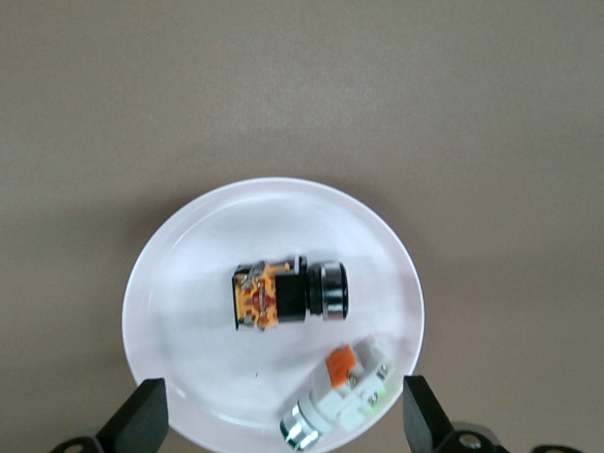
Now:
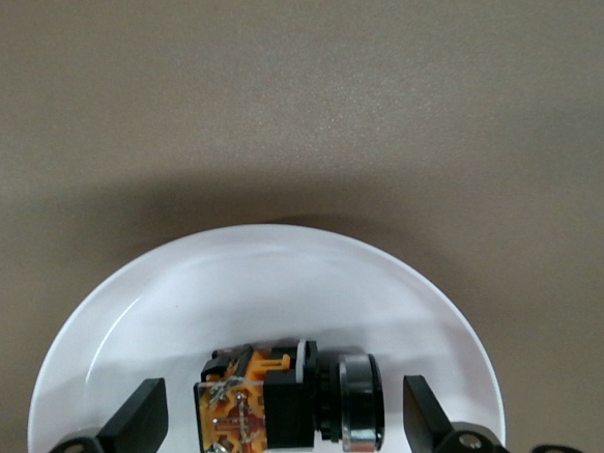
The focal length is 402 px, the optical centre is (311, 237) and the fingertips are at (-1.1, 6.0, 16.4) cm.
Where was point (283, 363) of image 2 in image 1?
[285, 267]
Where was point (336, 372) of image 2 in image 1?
[318, 273]
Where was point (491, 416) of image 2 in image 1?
[416, 317]
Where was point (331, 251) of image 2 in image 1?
[318, 198]
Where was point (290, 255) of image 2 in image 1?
[290, 200]
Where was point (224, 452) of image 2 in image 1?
[249, 320]
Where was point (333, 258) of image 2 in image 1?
[319, 203]
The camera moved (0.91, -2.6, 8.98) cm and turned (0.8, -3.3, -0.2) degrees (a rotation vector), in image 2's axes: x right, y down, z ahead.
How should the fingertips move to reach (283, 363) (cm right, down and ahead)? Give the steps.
Match in image 1: (285, 267)
Lens distortion: small
Without the rotation = (285, 267) rotated by (-0.8, 3.3, 0.2) degrees = (308, 273)
Parallax in y = 273 - 363 = -90 px
Pixels from centre = 273 - 237 = 36 px
Depth = (focal length * move down - pixels from centre * move ahead) / parallax = (402 * (-2.6) - 36 * 8.98) / (-90) = (-1045.2 - 323.28) / (-90) = -1368.48 / (-90) = 15.2 cm
Right of the camera = (x - centre x) * depth / focal length = (283 - 311) * 15.2 / 402 = -1.1 cm
Down from the camera = (y - centre y) * depth / focal length = (363 - 237) * 15.2 / 402 = 4.8 cm
Offset = (right, down, depth) - fingertips = (-1.1, 4.8, 15.2) - (-1.1, 6.0, 16.4) = (0.0, -1.2, -1.2) cm
Between the fingers? maybe
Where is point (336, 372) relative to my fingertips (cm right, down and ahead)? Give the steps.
Match in image 1: (318, 273)
Lens distortion: small
Without the rotation = (318, 273) rotated by (-0.8, 3.3, 0.2) degrees = (341, 279)
Parallax in y = 279 - 372 = -93 px
Pixels from centre = 279 - 237 = 42 px
Depth = (focal length * move down - pixels from centre * move ahead) / parallax = (402 * (-2.6) - 42 * 8.98) / (-93) = (-1045.2 - 377.16) / (-93) = -1422.36 / (-93) = 15.3 cm
Right of the camera = (x - centre x) * depth / focal length = (336 - 311) * 15.3 / 402 = 1.0 cm
Down from the camera = (y - centre y) * depth / focal length = (372 - 237) * 15.3 / 402 = 5.1 cm
Offset = (right, down, depth) - fingertips = (1.0, 5.1, 15.3) - (-1.1, 6.0, 16.4) = (2.1, -0.9, -1.1) cm
Between the fingers? maybe
